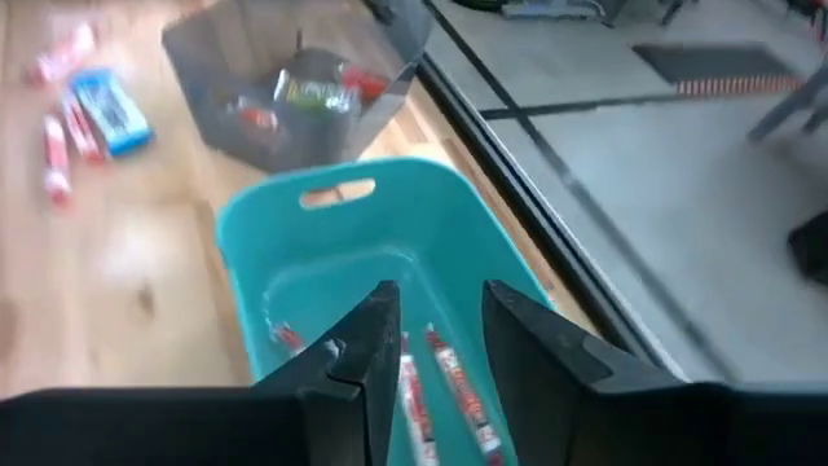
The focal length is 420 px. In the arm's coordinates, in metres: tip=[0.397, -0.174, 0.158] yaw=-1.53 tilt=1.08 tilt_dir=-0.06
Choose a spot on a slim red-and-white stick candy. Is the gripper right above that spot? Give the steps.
Slim red-and-white stick candy: at (56, 181)
Going straight down, the gripper lands at: (374, 449)
Offset right in the image ≈ -0.220 m
Offset up in the image ≈ 0.142 m
Image right, in the arm's axes = (cos(yaw), sin(yaw)) = (cos(-1.53), sin(-1.53)) = (0.041, -0.999)
Image up, in the arm's axes = (-sin(yaw), cos(yaw)) = (0.999, 0.041)
Move = offset right · image right + offset up · image up = -0.220 · (0.041, -0.999) + 0.142 · (0.999, 0.041) = (0.133, 0.226) m
Goal = tip + move = (0.397, -0.174) + (0.133, 0.226) = (0.530, 0.052) m
Length of the move = √(0.133² + 0.226²) = 0.262 m
Lined up (within 0.02 m)? 0.262 ≥ 0.02, so no
